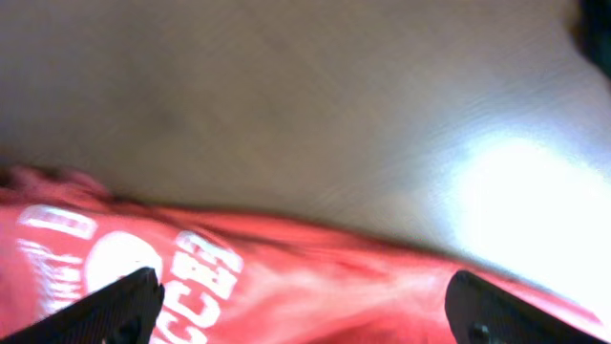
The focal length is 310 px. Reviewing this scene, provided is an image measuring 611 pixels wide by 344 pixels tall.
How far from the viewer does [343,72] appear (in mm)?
244

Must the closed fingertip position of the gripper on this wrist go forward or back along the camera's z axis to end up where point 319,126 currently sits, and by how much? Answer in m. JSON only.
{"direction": "forward", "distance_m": 0.161}

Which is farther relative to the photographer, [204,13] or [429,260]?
[429,260]

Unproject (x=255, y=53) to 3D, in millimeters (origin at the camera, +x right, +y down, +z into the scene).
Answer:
(-37, -93, 245)

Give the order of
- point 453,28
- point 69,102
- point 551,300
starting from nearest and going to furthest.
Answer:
point 453,28
point 69,102
point 551,300

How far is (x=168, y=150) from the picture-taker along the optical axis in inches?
10.56

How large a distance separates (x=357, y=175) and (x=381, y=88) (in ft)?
0.24

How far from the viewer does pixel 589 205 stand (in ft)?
0.85

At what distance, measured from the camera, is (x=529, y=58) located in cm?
23.4

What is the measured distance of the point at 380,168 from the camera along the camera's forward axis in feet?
0.86

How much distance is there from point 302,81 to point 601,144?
0.808 ft

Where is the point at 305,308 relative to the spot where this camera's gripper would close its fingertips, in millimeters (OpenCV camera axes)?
(2, 98, 205)

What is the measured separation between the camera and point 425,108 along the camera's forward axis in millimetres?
248

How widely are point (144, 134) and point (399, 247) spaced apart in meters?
0.24

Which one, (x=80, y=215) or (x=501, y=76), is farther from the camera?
(x=80, y=215)

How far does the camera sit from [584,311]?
0.28 metres

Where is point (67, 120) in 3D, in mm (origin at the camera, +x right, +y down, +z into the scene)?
(-205, -44, 267)

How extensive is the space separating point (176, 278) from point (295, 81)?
0.706ft

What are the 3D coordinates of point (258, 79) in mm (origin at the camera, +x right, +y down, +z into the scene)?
(-36, -73, 250)

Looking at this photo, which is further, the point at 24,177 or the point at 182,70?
the point at 24,177

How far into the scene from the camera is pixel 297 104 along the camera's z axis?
25.3 centimetres

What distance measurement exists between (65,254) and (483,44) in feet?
1.29

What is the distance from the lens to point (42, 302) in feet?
0.98

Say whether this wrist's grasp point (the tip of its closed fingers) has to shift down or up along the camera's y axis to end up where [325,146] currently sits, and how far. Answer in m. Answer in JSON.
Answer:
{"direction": "up", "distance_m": 0.055}

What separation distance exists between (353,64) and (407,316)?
0.779ft

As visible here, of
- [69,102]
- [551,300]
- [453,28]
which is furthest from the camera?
[551,300]

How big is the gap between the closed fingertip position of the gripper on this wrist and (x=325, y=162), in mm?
174
